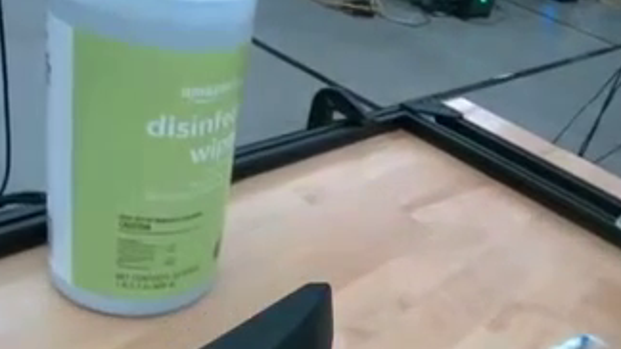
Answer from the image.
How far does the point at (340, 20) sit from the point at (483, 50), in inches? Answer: 38.7
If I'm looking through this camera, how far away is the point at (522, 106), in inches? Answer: 131.7
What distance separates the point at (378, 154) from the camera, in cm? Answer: 68.1
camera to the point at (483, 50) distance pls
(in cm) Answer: 409.7
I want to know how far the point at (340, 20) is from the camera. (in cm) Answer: 405.0
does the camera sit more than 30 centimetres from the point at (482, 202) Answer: Yes
